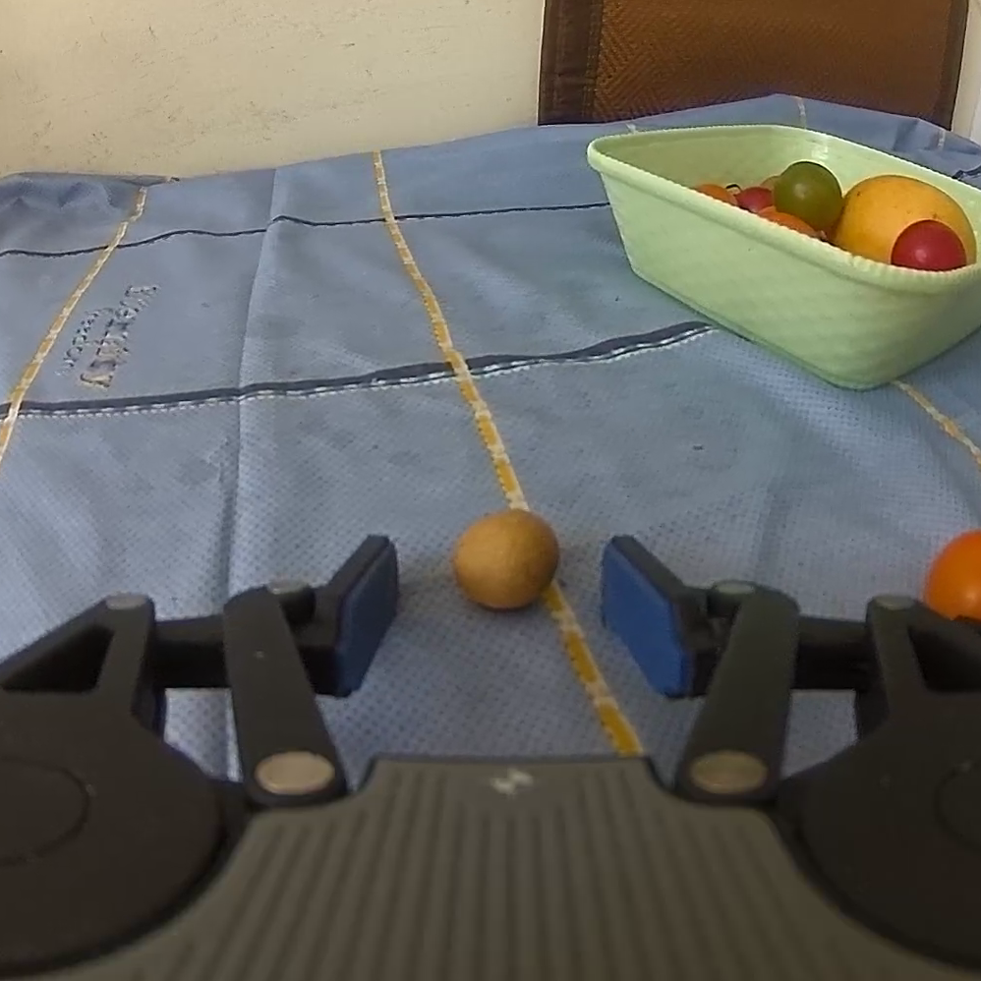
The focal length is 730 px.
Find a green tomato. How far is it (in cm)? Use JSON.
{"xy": [806, 189], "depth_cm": 25.7}
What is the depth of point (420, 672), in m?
0.144
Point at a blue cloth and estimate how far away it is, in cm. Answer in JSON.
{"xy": [244, 402], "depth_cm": 22.2}
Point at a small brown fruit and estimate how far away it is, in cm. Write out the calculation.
Position in the image: (505, 557)
Edge pixels: (456, 577), (557, 544)
Apparent span = √((557 − 456)² + (577 − 544)²) = 106 px
True span ≈ 2.3 cm
Depth = focal length × true span / apparent span = 730 × 2.3 / 106 = 15.8 cm
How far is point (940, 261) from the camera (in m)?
0.215
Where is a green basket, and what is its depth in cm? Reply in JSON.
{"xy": [861, 322], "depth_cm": 21.6}
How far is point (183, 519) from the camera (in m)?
0.177
